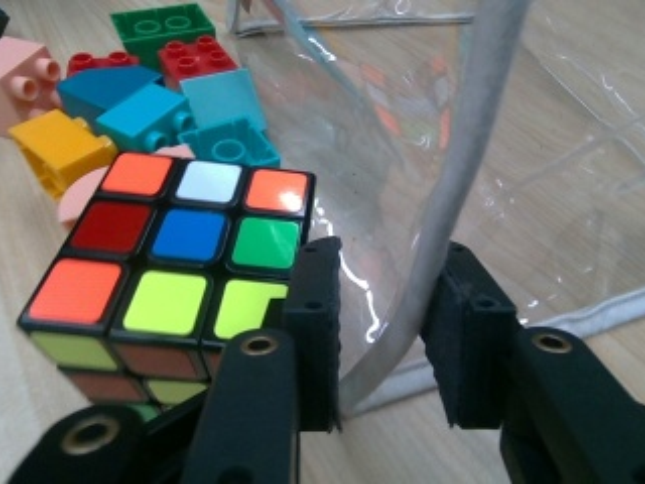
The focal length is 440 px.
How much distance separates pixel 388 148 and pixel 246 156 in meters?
0.076

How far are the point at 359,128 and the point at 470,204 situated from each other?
0.237 feet

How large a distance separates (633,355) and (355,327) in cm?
10.5

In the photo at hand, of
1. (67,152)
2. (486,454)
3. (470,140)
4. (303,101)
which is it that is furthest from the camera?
(303,101)

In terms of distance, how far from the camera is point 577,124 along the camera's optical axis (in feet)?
0.821

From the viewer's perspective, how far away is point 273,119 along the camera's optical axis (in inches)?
9.05

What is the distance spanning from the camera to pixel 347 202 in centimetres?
19.7

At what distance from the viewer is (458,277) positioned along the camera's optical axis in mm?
80

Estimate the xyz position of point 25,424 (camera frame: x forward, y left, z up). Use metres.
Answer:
(0.133, 0.087, -0.054)

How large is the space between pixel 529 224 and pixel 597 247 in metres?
0.031

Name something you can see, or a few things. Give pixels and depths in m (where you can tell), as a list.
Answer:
- cube [170,269]: 0.113 m
- clear plastic zip bag [468,170]
- bricks [134,95]: 0.182 m

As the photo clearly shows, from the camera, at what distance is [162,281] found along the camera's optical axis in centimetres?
11.1

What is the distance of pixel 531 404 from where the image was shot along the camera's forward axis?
6.1cm

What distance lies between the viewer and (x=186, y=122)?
0.611 feet

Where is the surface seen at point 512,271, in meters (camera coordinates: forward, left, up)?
(0.178, -0.079, -0.012)

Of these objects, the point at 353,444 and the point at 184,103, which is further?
the point at 184,103

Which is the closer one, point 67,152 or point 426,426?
point 426,426

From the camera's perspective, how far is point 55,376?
142 millimetres
